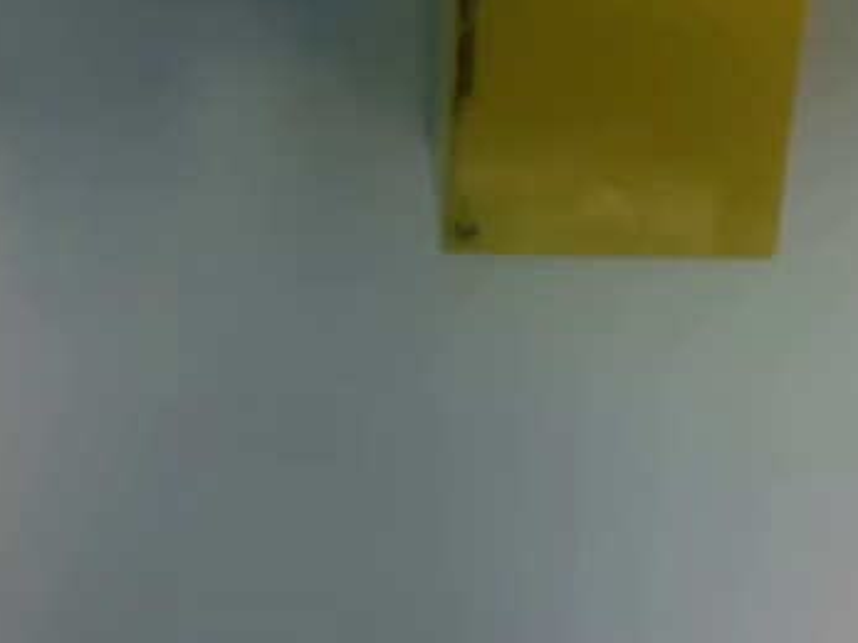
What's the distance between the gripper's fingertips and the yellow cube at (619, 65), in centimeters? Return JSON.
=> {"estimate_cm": 6.3}
